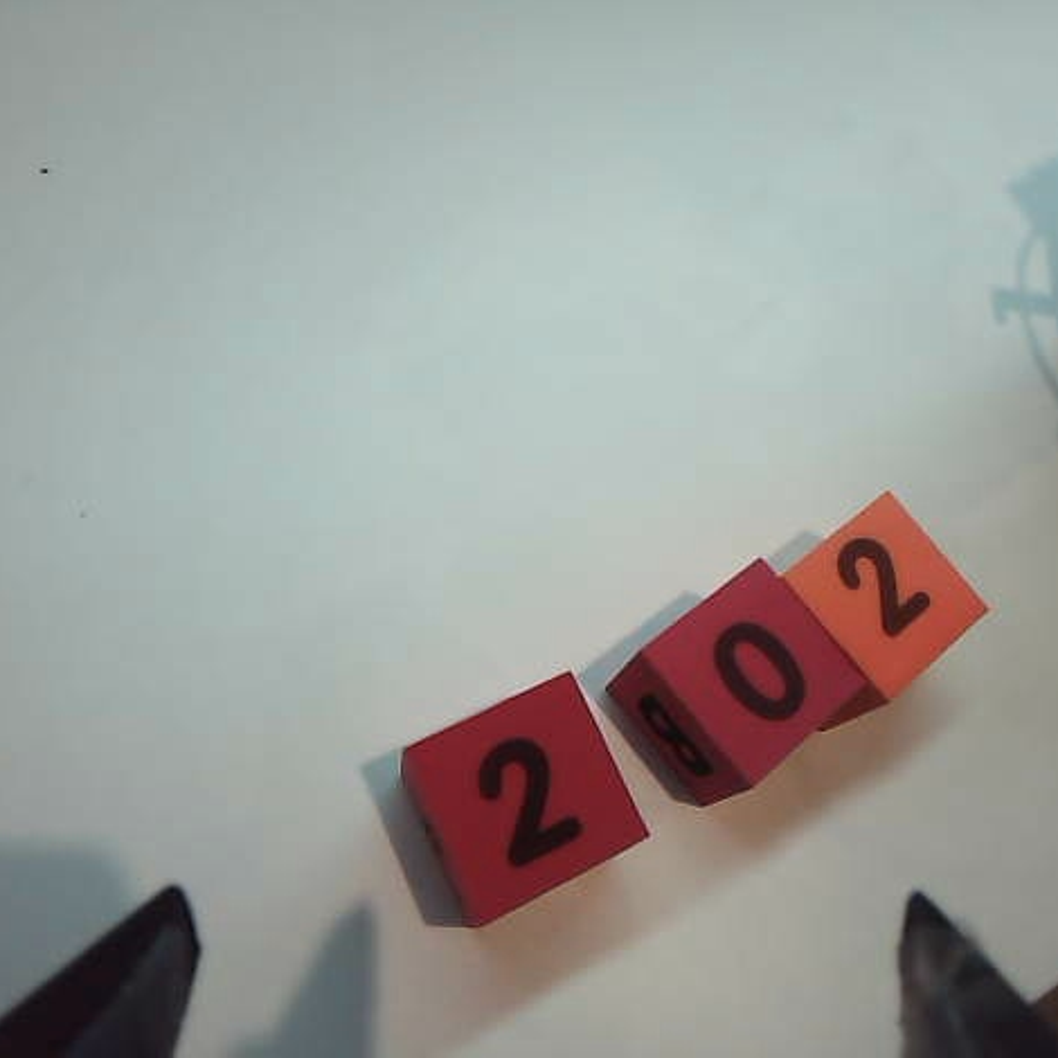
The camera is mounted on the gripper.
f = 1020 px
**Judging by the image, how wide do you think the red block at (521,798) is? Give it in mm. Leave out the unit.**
51

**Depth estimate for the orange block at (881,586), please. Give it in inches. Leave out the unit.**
12.4

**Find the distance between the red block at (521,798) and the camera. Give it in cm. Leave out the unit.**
27.3

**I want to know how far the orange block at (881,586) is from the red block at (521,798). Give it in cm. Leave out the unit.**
12.6

